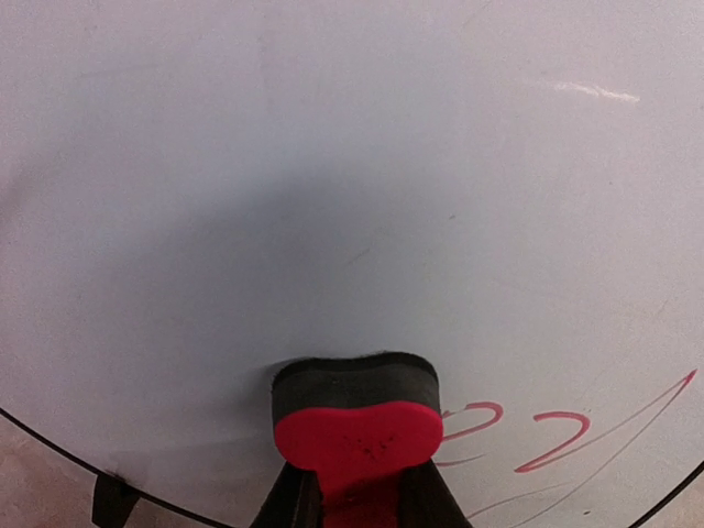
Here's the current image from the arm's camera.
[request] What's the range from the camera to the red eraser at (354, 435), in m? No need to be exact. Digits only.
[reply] 0.07
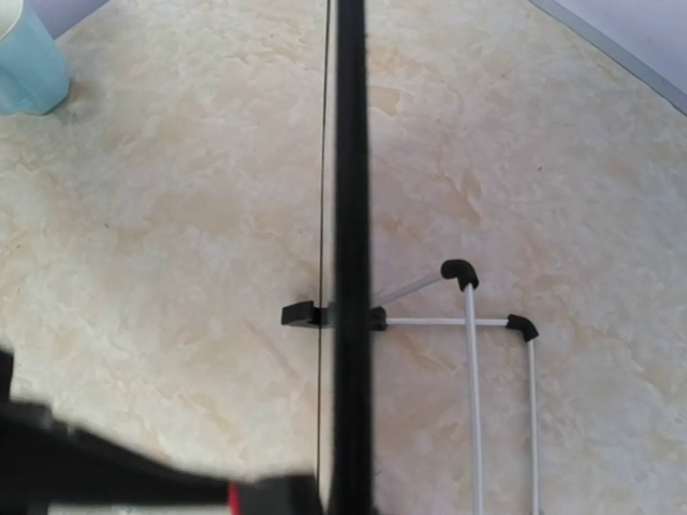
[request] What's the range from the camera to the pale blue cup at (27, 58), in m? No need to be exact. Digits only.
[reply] 0.44
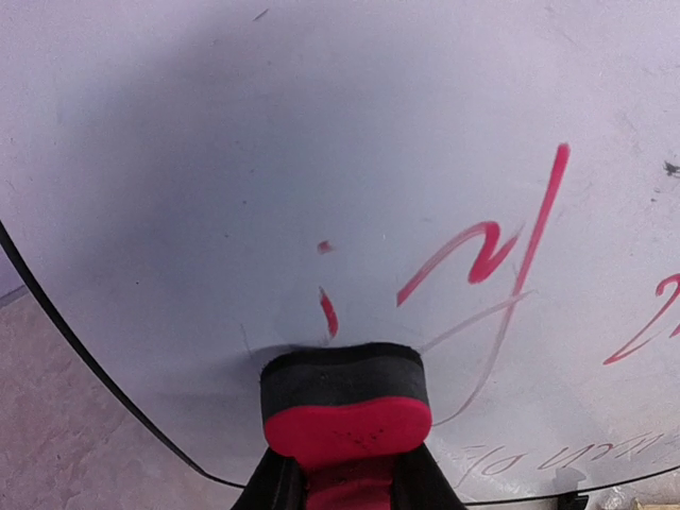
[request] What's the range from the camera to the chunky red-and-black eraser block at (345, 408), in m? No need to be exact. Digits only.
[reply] 0.07
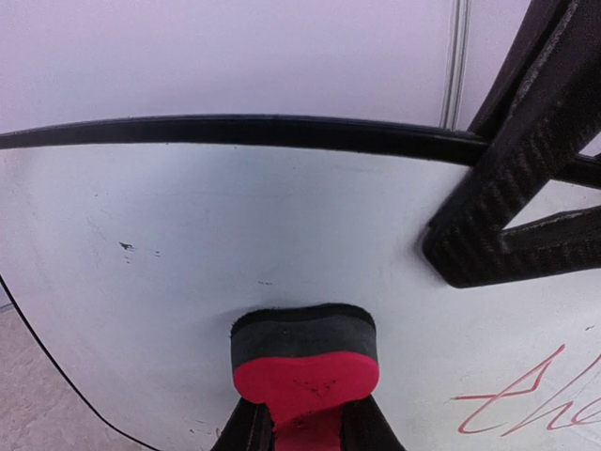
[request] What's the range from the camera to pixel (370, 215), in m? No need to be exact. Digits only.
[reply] 0.07
